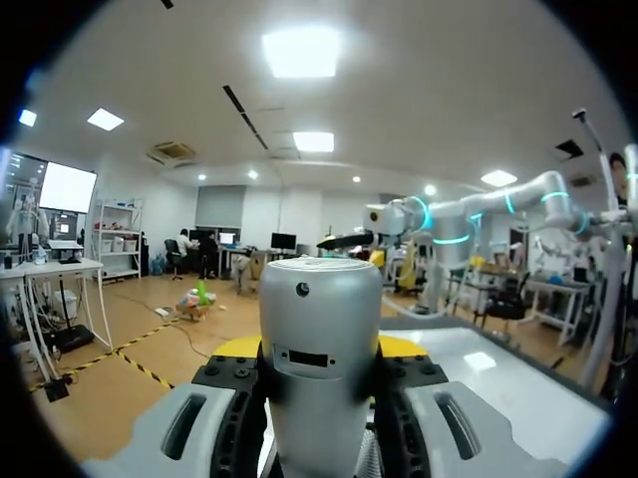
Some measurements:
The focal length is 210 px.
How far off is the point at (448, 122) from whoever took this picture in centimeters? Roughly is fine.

201 cm.

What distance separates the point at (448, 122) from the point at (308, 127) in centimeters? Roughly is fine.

192 cm.

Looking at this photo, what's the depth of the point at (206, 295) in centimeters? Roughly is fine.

233 cm.

